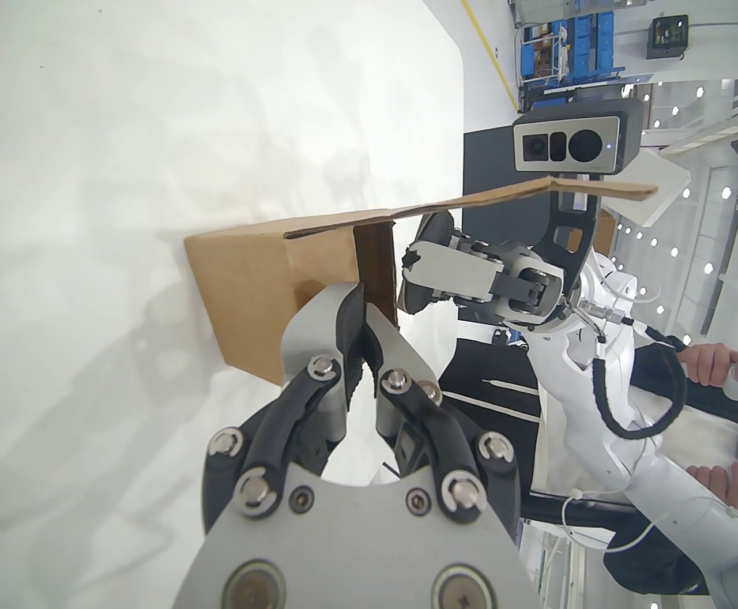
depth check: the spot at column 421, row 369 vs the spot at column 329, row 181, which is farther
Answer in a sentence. The spot at column 329, row 181 is more distant.
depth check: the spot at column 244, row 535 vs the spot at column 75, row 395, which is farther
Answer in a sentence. The spot at column 75, row 395 is more distant.
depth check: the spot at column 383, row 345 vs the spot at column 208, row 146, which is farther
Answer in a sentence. The spot at column 208, row 146 is more distant.
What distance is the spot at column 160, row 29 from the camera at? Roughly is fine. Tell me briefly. Depth: 12 cm.
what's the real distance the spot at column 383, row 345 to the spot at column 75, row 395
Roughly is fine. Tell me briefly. Best guess: 14 cm.
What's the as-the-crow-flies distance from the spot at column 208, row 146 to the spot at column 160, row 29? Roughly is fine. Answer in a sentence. It comes to 6 cm.
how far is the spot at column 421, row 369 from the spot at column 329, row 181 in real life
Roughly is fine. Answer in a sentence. The distance is about 19 cm.
